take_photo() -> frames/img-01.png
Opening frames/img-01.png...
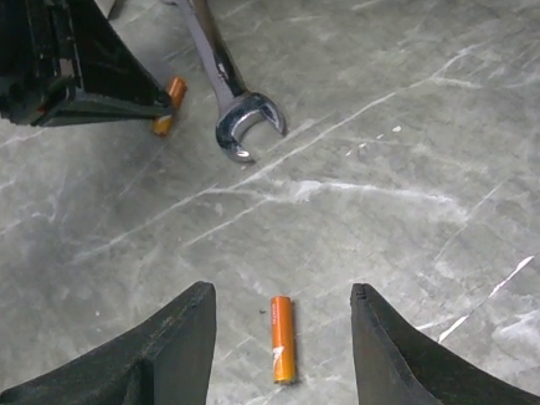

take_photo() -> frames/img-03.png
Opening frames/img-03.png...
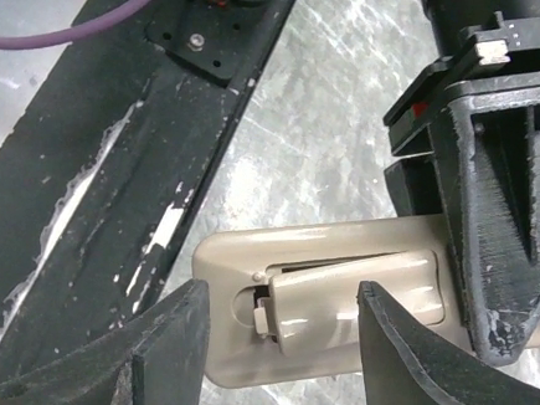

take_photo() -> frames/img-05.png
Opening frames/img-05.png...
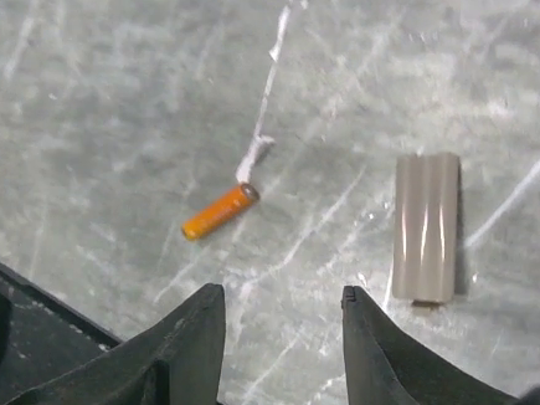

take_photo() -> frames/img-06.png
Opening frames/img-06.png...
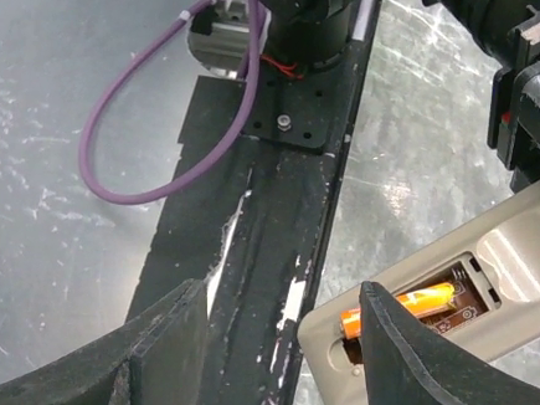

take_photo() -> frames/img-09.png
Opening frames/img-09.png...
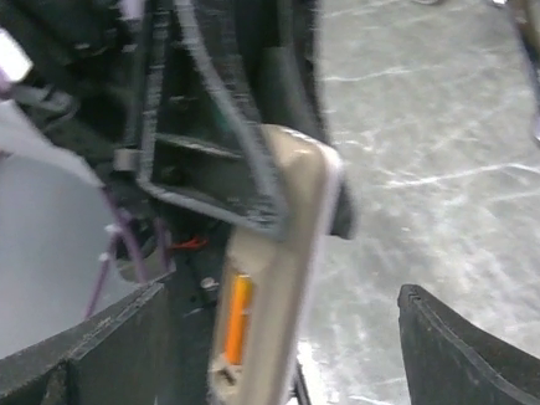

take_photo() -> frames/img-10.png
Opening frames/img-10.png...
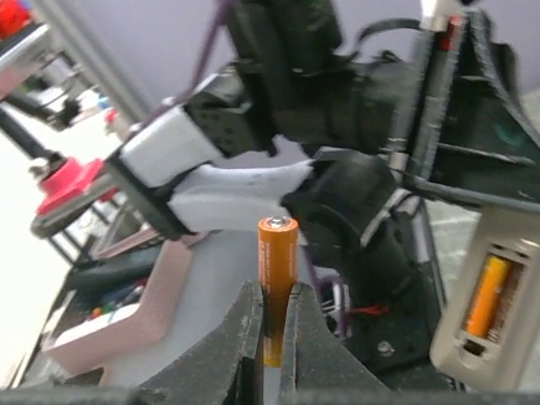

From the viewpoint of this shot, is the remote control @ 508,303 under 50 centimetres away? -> yes
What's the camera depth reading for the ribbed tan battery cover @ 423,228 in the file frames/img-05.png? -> 20 centimetres
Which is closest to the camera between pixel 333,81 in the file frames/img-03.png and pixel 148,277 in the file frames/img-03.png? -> pixel 148,277 in the file frames/img-03.png
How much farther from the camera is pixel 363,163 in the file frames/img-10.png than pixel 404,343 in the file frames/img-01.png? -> 34 centimetres
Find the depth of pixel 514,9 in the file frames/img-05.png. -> 19 centimetres
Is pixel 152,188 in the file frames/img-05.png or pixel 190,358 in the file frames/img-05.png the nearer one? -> pixel 190,358 in the file frames/img-05.png
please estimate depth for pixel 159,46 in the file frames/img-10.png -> 69 centimetres
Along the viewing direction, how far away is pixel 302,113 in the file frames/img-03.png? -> 43 centimetres
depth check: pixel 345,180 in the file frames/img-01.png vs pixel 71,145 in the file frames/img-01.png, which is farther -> pixel 71,145 in the file frames/img-01.png
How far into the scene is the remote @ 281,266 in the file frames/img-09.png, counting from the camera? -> 20 centimetres
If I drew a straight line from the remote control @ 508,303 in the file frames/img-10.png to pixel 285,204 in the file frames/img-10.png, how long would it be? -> 21 centimetres
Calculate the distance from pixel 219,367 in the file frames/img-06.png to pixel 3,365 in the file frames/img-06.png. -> 15 centimetres
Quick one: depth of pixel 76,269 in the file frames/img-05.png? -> 33 centimetres
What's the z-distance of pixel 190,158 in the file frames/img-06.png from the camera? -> 43 centimetres
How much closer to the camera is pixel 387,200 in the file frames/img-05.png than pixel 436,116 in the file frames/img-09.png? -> 26 centimetres
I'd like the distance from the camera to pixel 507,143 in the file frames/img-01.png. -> 26 centimetres
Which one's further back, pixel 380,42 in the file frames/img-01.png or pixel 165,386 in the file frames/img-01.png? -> pixel 380,42 in the file frames/img-01.png
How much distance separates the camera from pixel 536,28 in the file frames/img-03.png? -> 16 centimetres
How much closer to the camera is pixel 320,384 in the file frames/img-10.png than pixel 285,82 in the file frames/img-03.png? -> 36 centimetres
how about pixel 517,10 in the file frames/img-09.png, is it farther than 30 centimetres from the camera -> yes
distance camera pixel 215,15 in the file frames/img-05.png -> 26 centimetres
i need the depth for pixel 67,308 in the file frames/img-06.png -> 39 centimetres
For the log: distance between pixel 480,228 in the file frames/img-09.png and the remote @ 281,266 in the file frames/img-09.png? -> 26 centimetres
